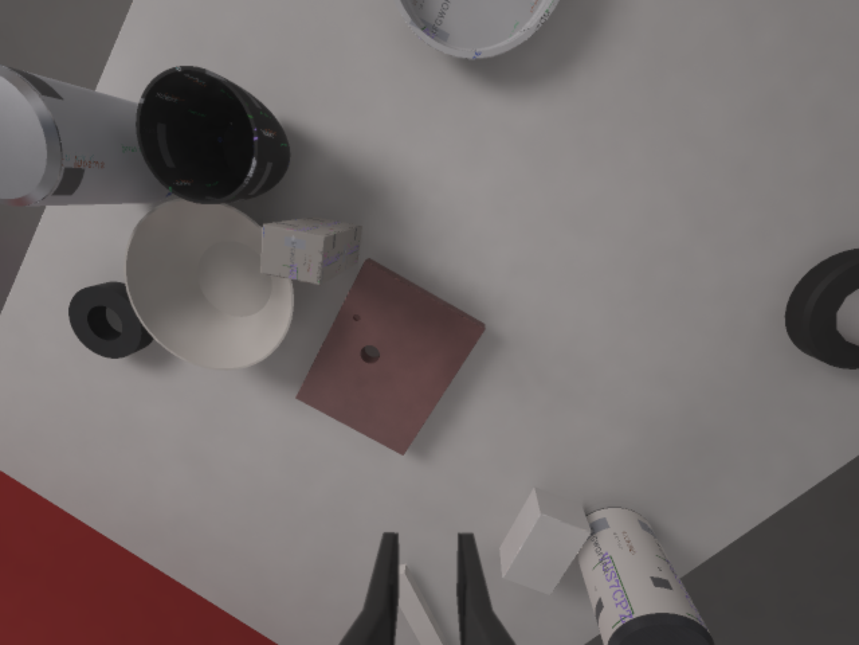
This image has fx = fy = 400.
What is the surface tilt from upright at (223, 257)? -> 90 degrees
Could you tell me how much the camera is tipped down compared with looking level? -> 72 degrees
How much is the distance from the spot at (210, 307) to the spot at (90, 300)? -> 10.0cm
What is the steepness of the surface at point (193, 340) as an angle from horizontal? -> 49 degrees
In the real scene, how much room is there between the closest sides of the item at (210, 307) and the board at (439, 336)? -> 3.6cm
